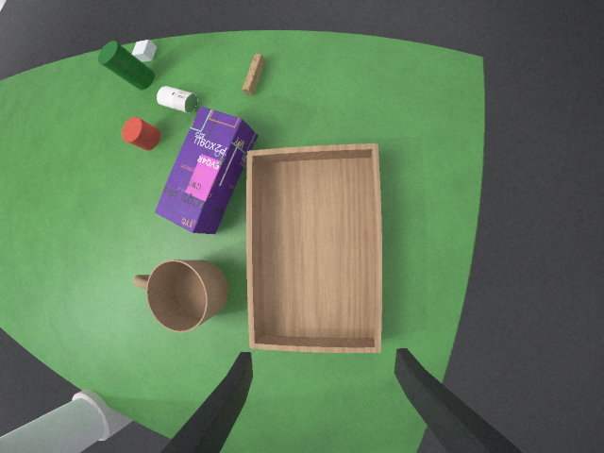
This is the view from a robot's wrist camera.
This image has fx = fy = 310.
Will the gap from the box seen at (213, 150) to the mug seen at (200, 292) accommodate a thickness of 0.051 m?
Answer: Nope.
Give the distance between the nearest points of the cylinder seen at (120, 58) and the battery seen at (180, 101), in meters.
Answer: 0.045 m.
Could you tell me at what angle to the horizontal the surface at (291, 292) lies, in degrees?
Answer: 0 deg.
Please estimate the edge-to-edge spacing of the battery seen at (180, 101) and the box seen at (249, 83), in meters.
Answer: 0.064 m.
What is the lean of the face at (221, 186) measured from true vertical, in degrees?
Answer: 0 deg.
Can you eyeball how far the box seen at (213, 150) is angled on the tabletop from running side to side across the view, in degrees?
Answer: 66 deg.
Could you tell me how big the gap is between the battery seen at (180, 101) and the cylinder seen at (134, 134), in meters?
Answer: 0.029 m.
